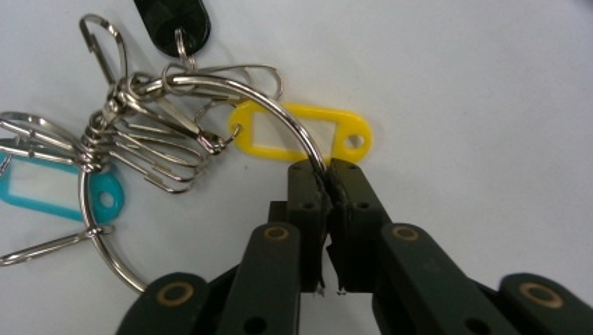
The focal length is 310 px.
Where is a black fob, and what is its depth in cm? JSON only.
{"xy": [171, 24], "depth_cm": 10.3}
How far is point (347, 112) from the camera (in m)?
0.097
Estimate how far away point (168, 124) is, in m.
0.100
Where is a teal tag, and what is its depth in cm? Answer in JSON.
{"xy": [42, 184], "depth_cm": 11.0}
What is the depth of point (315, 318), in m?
0.116
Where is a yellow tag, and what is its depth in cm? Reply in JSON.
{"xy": [348, 126], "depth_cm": 9.8}
